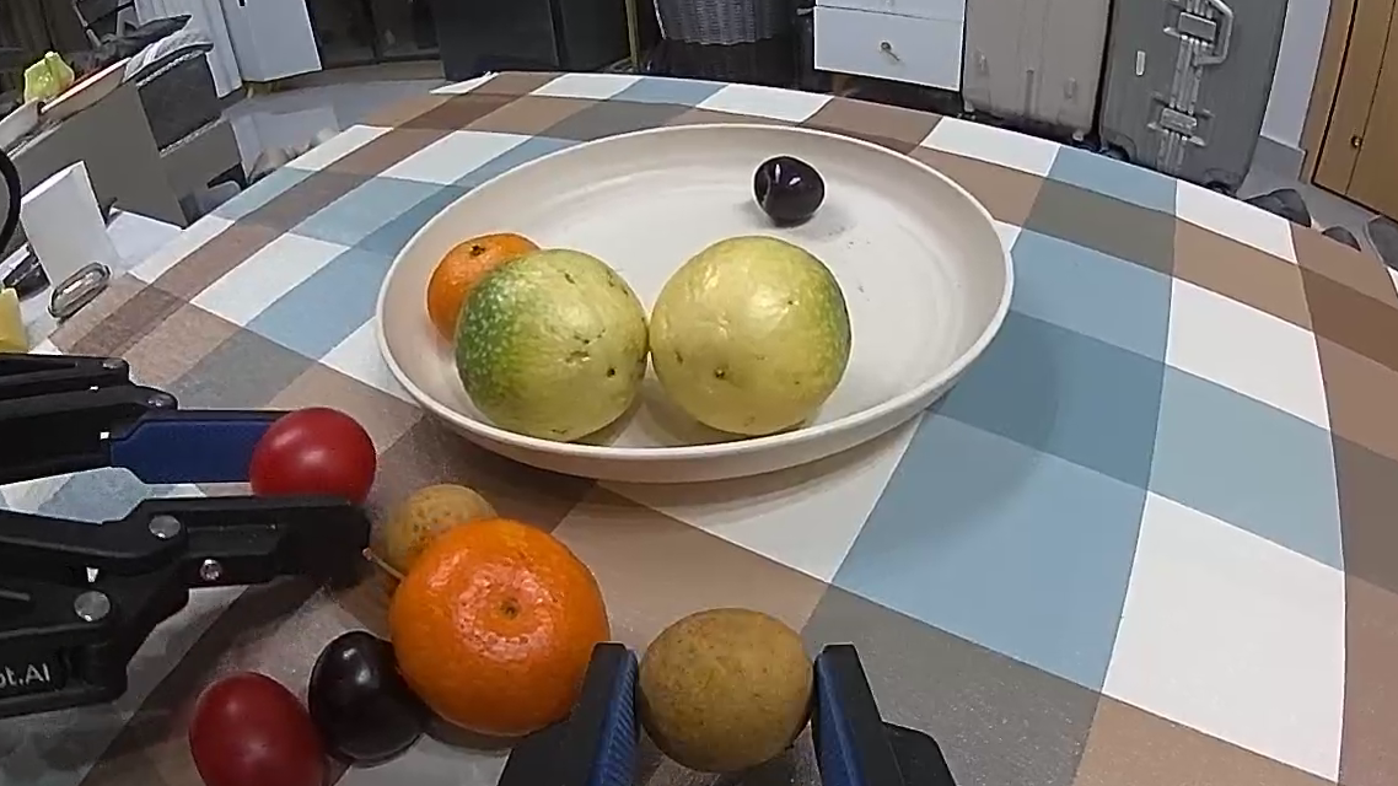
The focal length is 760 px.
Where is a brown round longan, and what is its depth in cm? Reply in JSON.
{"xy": [727, 687], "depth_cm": 12.0}
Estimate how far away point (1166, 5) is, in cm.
133.8
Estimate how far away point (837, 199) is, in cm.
30.3
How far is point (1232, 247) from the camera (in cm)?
29.8
